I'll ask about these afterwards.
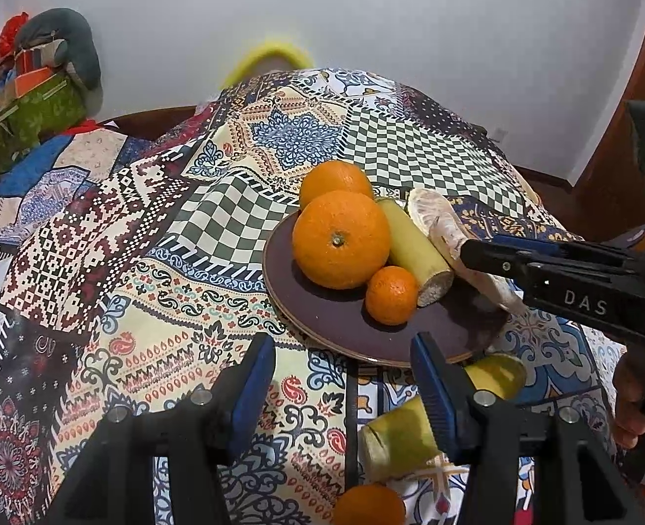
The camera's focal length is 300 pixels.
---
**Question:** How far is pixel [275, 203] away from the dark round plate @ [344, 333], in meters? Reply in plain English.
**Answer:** Close to 0.160 m.

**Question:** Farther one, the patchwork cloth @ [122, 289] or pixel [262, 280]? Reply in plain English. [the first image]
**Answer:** Pixel [262, 280] sits farther back.

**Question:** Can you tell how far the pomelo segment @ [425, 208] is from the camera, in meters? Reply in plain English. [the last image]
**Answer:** The camera is 0.268 m from the pomelo segment @ [425, 208].

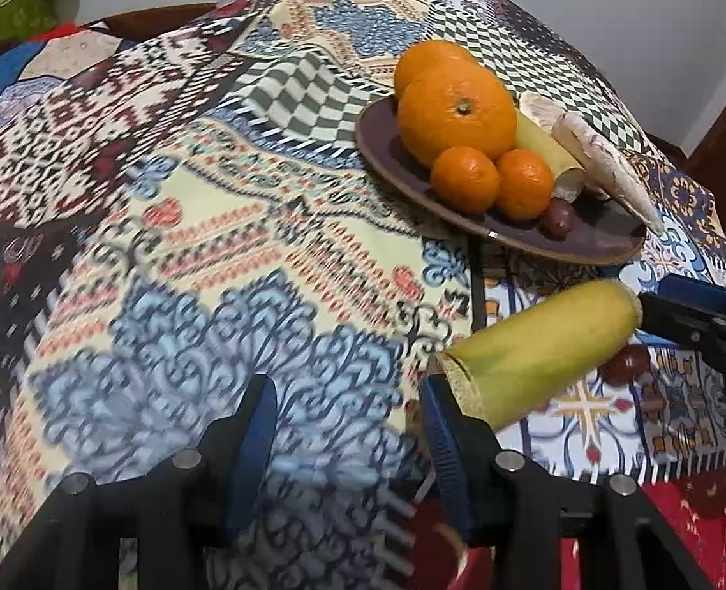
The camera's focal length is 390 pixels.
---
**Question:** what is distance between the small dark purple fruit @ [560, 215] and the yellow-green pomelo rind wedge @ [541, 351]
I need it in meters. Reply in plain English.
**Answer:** It comes to 0.089 m.

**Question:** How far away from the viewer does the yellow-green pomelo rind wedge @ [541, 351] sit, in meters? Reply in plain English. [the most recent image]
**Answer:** Roughly 0.128 m from the viewpoint.

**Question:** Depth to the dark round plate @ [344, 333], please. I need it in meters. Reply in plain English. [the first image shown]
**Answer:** Maybe 0.179 m.

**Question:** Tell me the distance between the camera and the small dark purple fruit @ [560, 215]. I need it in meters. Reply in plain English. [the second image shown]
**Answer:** I'd estimate 0.181 m.

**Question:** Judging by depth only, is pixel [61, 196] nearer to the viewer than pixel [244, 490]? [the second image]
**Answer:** No.

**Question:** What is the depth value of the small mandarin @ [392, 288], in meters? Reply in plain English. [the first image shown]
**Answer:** The small mandarin @ [392, 288] sits about 0.178 m away.

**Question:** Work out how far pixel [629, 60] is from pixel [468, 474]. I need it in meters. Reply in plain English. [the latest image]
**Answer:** Around 2.002 m, point to point.

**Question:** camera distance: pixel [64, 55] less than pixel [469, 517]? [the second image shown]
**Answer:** No.

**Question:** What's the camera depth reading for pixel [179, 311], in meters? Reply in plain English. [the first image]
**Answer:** Approximately 0.182 m.

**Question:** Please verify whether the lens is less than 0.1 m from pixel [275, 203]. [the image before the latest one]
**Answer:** No.

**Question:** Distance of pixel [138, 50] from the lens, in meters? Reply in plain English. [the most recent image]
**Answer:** 0.216 m, roughly.

